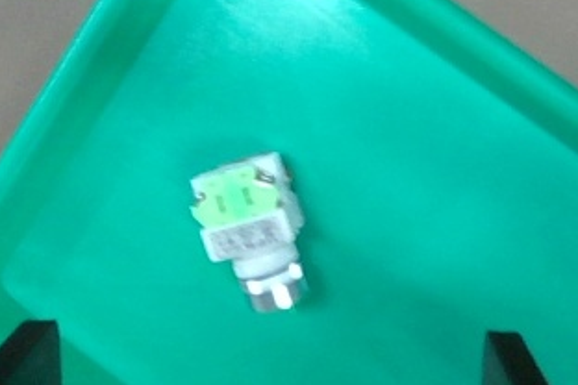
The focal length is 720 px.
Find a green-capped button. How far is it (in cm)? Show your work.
Pixel: (247, 232)
Edges: (231, 165), (278, 307)
Apparent size = √((278 − 231)² + (307 − 165)²) = 150 px
Actual size ≈ 6.3 cm
Distance = focal length × actual size ÷ apparent size = 720 × 6.3 ÷ 150 = 30.2 cm
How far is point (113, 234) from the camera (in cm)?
33.3
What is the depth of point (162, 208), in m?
0.328
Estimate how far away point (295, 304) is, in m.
0.325
